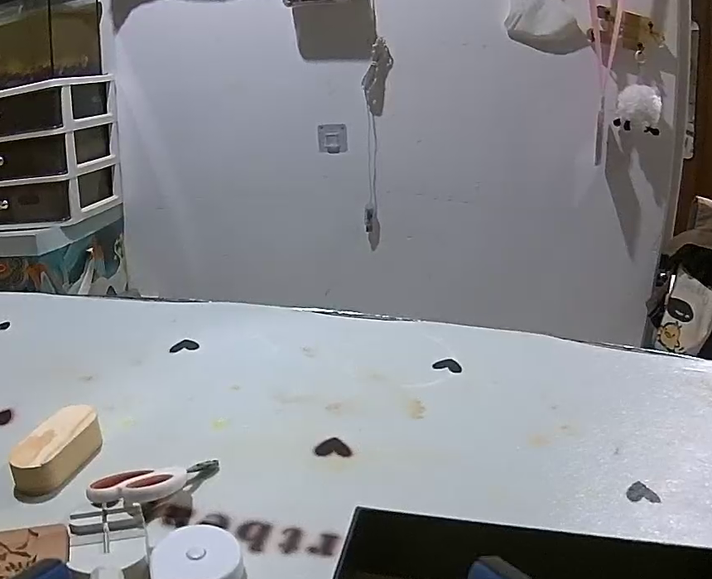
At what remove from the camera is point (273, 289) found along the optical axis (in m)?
1.29

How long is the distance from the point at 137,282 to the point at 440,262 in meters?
0.67

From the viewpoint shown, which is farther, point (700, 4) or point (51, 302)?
point (700, 4)

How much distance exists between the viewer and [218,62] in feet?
3.79

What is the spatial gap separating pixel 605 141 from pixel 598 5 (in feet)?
0.84

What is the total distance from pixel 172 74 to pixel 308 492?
3.395ft

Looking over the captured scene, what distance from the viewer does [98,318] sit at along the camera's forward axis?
2.162ft

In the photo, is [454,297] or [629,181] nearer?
[629,181]

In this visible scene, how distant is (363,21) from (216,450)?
35.85 inches

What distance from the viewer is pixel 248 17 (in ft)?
3.65

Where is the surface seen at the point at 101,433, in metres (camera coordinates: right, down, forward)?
(-0.199, 0.109, 0.445)

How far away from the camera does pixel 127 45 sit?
3.819 feet

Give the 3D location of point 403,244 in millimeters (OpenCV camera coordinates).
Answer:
(94, -89, 1218)

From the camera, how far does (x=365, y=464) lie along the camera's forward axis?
0.42 metres

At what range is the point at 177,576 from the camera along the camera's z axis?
0.955 feet

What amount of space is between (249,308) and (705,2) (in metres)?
3.15

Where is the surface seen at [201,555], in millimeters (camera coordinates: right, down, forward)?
(-84, 145, 309)

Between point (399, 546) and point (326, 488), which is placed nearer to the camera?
point (399, 546)

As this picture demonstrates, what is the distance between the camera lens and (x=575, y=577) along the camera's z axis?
271 millimetres

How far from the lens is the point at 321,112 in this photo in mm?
1162

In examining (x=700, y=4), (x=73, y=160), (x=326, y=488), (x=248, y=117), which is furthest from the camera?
(x=700, y=4)

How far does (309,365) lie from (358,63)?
749 millimetres

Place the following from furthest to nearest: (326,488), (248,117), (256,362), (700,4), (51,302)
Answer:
(700,4) > (248,117) > (51,302) > (256,362) > (326,488)
